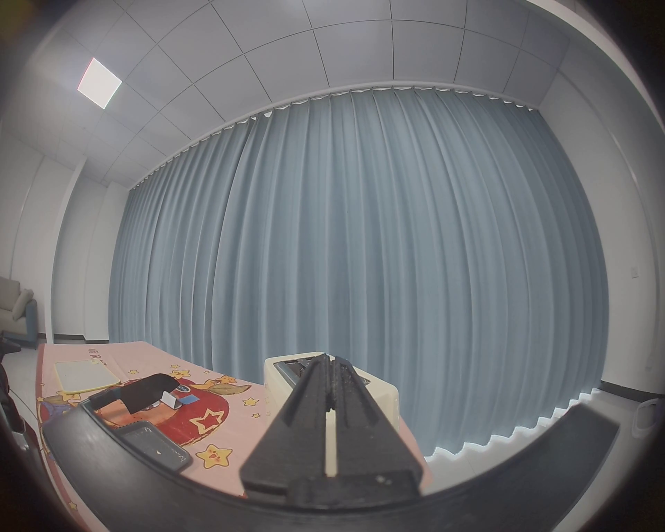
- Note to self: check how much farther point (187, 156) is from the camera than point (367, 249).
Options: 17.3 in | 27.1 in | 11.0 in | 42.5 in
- 27.1 in
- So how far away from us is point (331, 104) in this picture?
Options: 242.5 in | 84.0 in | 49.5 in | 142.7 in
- 49.5 in
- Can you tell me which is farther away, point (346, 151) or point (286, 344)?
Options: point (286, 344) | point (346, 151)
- point (346, 151)
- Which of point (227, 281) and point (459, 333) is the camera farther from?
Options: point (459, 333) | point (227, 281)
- point (227, 281)
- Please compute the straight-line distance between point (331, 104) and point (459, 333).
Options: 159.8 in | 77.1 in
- 77.1 in
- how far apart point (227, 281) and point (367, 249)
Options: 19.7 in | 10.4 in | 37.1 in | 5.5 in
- 37.1 in
